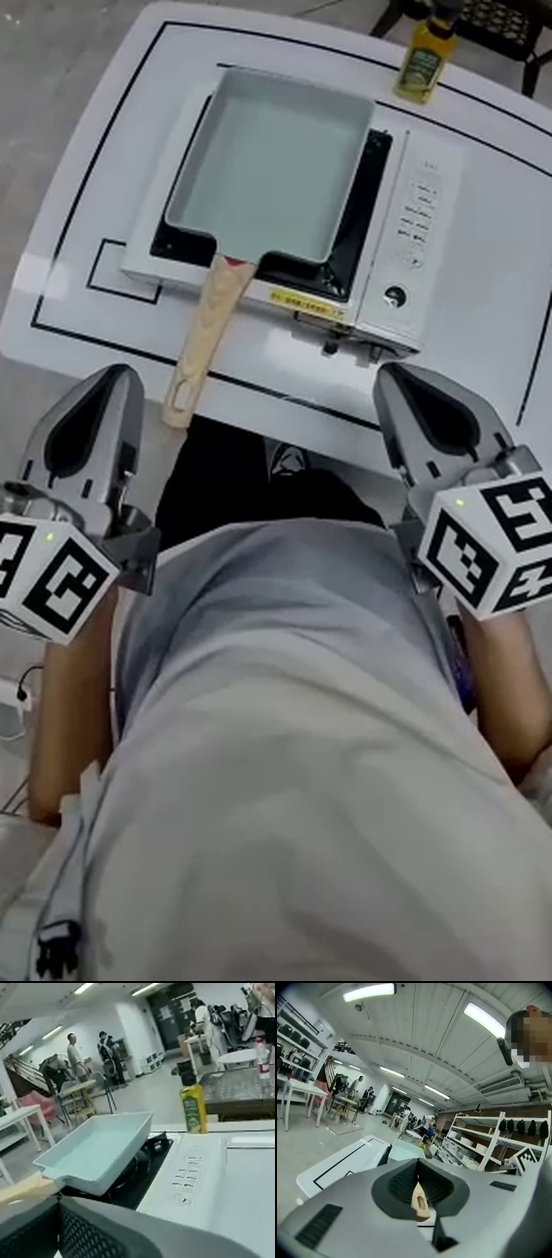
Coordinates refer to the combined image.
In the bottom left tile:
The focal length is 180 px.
- Give me the difference in range between point (139, 1021) and point (224, 1127), the first being farther.
- 5.07 meters behind.
- camera to point (195, 1046) distance pls
- Depth: 4.81 meters.
- Can you tell how far point (159, 1044) is from the camera?
- I'd say 6.34 meters.
- Estimate, in the real 3D scene, the distance from point (139, 1021) to point (152, 1202).
- That's roughly 6.24 meters.
- Depth estimate for point (112, 1009), please.
- It's 4.89 meters away.
- Which is closer to the camera if you compare point (80, 990) and point (152, 1202)?
- Point (152, 1202) is nearer the lens.
